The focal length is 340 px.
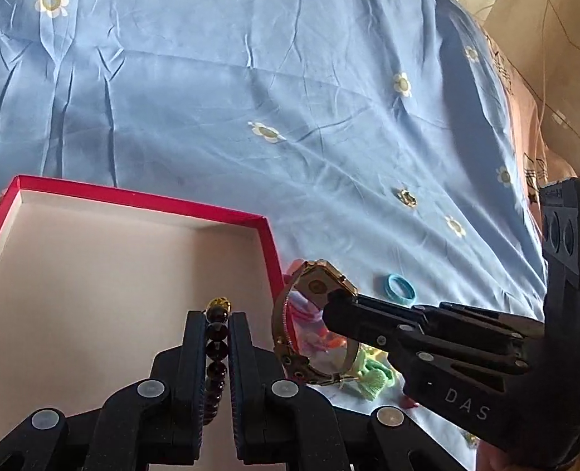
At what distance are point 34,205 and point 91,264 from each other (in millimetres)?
73

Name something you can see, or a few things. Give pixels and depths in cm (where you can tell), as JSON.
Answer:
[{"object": "gold watch", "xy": [320, 287], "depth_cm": 18.5}, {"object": "dark beaded bracelet", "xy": [218, 348]}, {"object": "blue flowered bedsheet", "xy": [175, 64], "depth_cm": 39.2}]

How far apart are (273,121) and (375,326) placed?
1.162 ft

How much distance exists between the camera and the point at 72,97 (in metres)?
0.318

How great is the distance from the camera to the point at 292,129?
18.06 inches

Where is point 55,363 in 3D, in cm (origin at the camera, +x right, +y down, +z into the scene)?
(-13.2, 7.7, 15.6)

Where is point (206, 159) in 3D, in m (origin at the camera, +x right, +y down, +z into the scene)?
(-0.081, -0.076, 0.329)

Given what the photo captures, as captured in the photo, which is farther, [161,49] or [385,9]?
[385,9]

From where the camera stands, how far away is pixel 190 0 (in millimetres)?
379

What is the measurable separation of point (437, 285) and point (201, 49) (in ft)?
1.386

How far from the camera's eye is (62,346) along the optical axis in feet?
0.539

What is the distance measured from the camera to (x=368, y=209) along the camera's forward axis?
0.409 meters

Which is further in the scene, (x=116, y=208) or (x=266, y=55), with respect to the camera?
(x=266, y=55)

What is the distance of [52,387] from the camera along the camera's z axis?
0.145 m

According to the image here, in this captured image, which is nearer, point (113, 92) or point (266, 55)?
point (113, 92)

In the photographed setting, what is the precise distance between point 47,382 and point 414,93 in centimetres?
70.2

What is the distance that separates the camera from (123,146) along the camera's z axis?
29.9cm

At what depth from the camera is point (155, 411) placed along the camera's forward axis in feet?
0.209
